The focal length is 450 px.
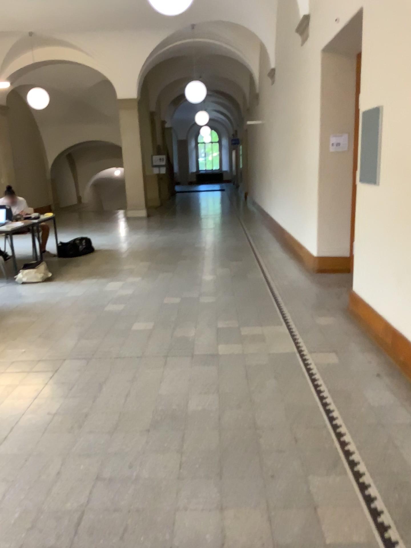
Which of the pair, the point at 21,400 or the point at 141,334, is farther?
the point at 141,334

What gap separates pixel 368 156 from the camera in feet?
11.9

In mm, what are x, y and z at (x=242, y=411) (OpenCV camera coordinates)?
(225, 862, 2703)

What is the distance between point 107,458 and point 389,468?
139 cm

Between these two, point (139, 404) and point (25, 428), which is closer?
point (25, 428)

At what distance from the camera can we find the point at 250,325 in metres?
4.11

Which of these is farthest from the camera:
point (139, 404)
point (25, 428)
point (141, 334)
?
point (141, 334)

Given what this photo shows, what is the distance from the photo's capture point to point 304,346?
3.62 metres

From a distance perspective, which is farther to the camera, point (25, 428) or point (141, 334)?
point (141, 334)

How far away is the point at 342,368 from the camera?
3.21m

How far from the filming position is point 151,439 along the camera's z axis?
2.45 meters

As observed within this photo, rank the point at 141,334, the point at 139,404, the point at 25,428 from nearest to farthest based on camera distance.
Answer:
the point at 25,428
the point at 139,404
the point at 141,334

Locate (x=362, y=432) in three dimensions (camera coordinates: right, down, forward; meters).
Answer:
(0.85, 0.89, 2.44)

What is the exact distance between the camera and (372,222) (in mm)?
3705

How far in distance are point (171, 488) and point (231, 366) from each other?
4.31 ft

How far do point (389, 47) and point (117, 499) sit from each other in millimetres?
3351

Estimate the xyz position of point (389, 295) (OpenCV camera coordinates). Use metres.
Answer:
(1.41, 0.21, 3.41)

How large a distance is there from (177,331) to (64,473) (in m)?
1.92

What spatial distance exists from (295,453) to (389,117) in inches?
97.0

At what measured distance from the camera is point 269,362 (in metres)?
3.37

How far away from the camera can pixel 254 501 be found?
6.52 ft

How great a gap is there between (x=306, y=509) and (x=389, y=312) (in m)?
1.92

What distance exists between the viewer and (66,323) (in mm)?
4340
